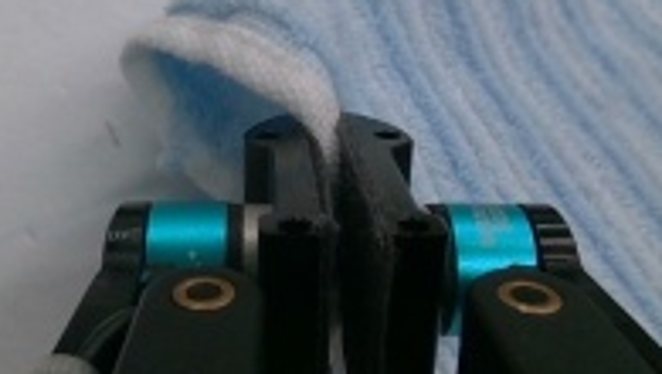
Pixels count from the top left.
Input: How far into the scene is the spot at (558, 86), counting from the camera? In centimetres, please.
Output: About 16.0 cm
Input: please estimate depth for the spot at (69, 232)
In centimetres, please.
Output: About 11.6 cm
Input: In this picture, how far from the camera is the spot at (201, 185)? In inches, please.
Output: About 4.1 in
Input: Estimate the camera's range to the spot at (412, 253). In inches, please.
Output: About 3.1 in
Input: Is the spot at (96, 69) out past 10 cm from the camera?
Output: Yes
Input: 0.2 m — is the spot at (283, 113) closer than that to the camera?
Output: Yes
